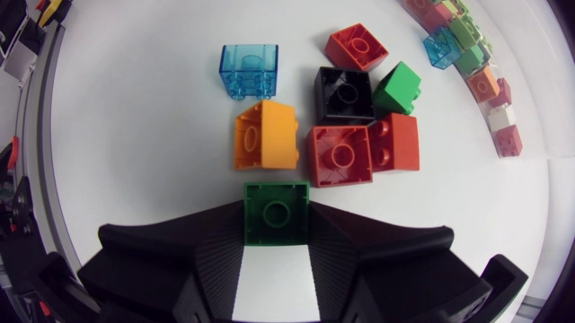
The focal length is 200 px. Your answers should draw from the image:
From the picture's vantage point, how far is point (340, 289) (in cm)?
4.8

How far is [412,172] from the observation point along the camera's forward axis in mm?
126

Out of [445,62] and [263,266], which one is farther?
[445,62]

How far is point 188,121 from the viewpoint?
0.12 metres

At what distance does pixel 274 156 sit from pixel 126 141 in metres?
0.12

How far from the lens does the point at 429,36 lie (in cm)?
13.9

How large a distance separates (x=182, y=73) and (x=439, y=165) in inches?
8.37

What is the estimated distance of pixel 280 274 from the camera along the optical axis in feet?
0.36

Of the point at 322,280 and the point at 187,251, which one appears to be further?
the point at 322,280

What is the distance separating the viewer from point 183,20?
0.458 feet

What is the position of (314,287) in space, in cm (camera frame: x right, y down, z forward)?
(2.2, 8.9, 11.0)

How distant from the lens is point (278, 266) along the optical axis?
4.41 inches

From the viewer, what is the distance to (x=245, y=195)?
9.3 centimetres

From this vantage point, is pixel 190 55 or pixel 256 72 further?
pixel 190 55

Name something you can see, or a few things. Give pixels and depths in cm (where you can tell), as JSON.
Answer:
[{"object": "green brick", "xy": [276, 213], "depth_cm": 9.4}, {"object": "black brick", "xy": [342, 94], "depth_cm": 11.6}, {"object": "transparent blue brick", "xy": [249, 69]}]

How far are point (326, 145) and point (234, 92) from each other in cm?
6.3

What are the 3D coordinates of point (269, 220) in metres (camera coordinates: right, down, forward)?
(-0.005, 0.032, 0.092)

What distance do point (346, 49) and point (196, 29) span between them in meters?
0.12
